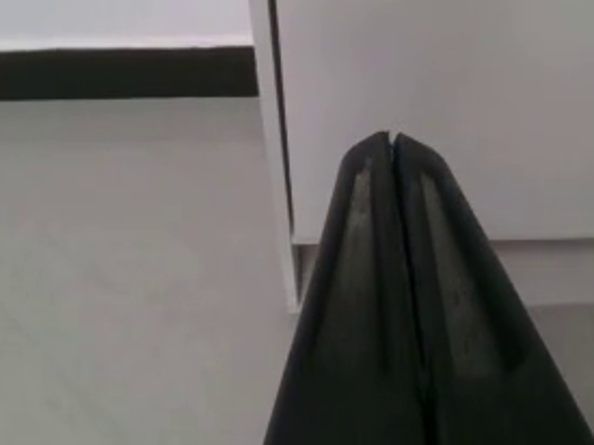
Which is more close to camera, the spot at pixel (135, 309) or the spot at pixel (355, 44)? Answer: The spot at pixel (355, 44).
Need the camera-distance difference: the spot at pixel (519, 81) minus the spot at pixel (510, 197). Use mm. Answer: Around -100 millimetres.
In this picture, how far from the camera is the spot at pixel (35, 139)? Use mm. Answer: Around 761 millimetres.
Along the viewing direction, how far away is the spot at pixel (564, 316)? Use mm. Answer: Around 656 millimetres.
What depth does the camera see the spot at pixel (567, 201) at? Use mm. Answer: Around 494 millimetres.
